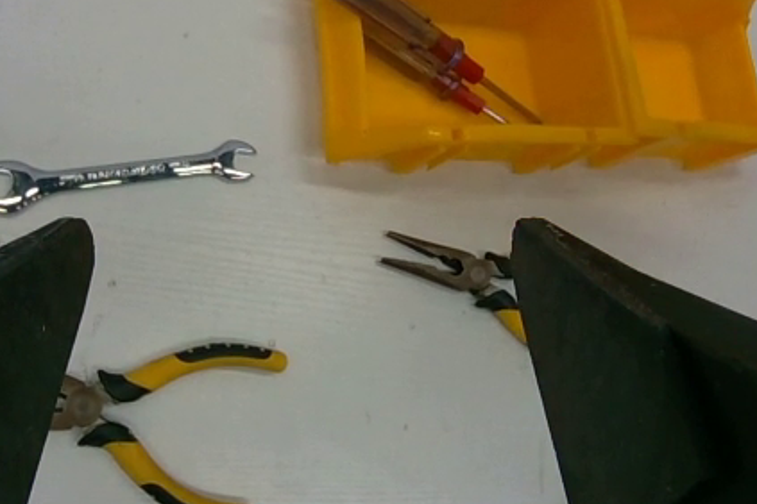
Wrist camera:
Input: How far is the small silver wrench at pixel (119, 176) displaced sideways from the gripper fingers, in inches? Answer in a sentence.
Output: To line the gripper up with the small silver wrench at pixel (119, 176), it needs to move 4.3 inches left.
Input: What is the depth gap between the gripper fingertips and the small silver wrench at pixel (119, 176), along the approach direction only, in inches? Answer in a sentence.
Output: The approach depth from the fingertips to the small silver wrench at pixel (119, 176) is about 6.0 inches.
